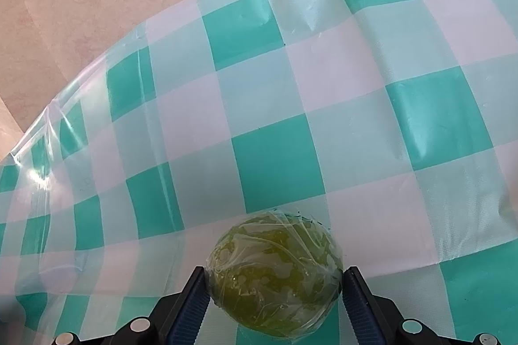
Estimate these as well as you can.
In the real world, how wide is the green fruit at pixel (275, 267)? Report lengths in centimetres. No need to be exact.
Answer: 5
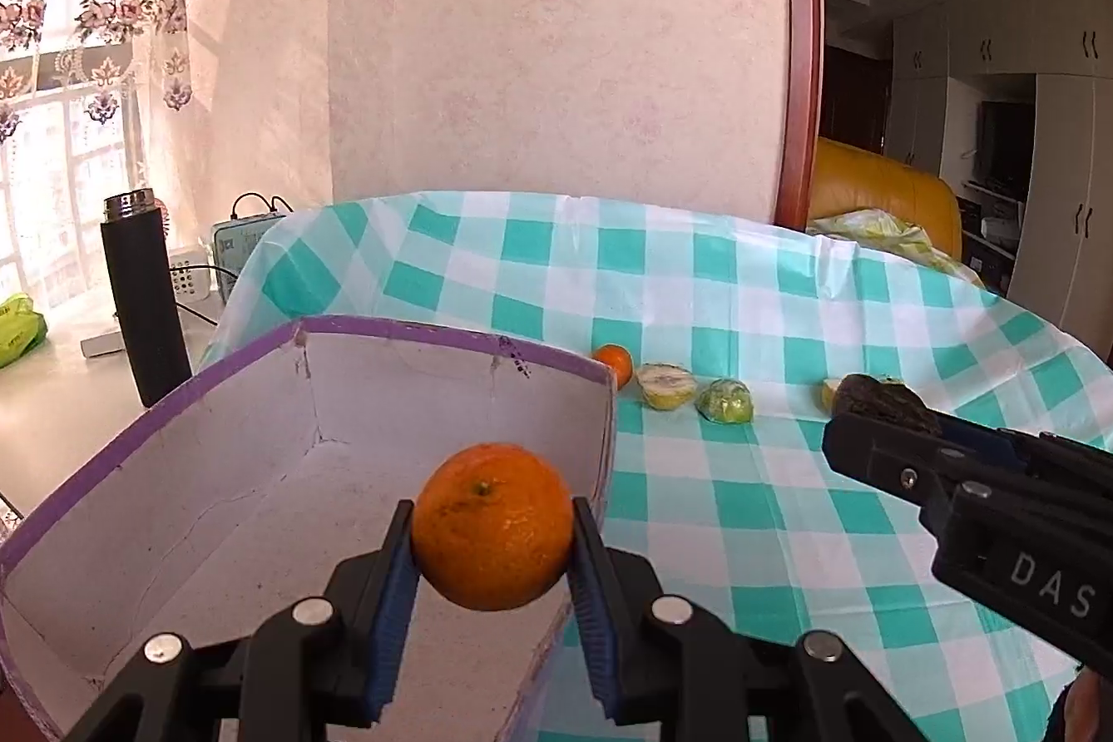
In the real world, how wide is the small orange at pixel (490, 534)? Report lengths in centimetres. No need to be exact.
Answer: 3
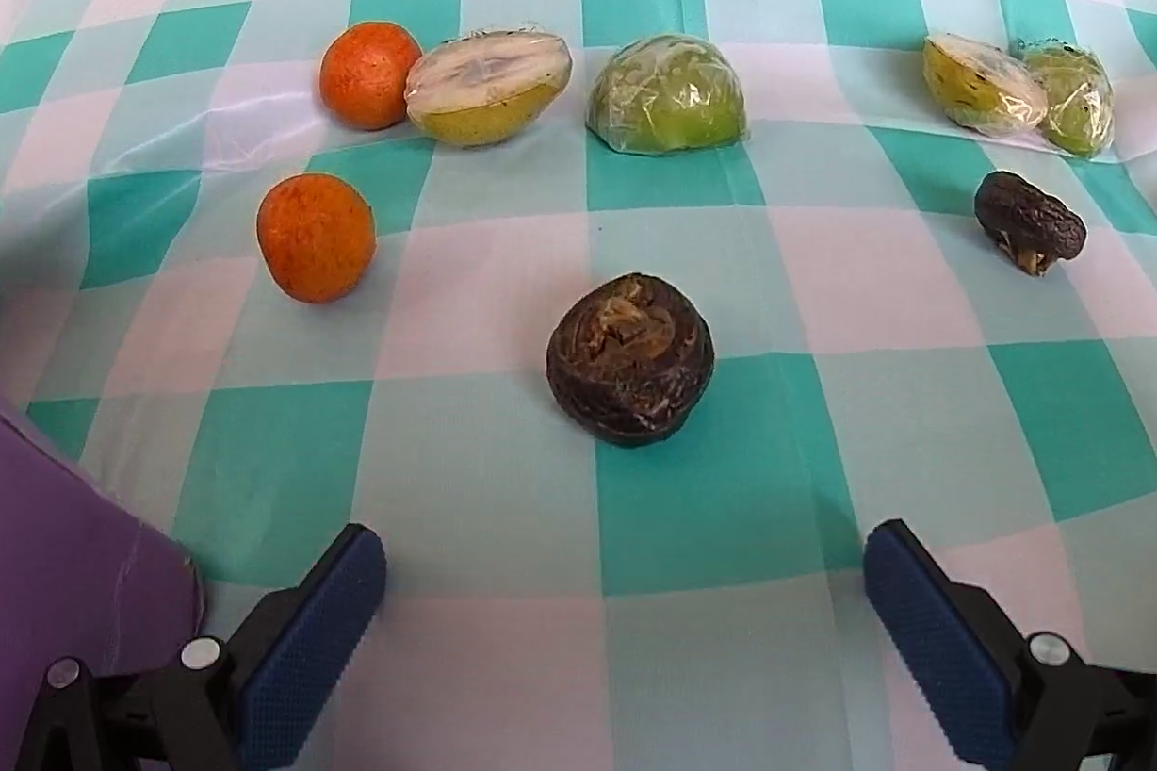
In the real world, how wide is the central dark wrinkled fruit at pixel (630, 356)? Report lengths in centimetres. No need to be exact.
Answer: 3
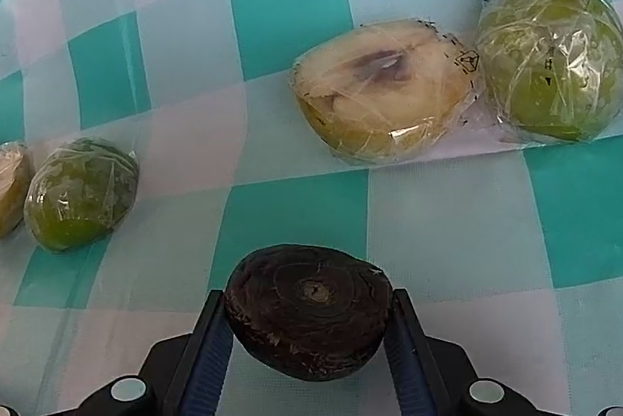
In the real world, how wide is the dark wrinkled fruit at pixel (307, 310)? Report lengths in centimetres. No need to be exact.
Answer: 4
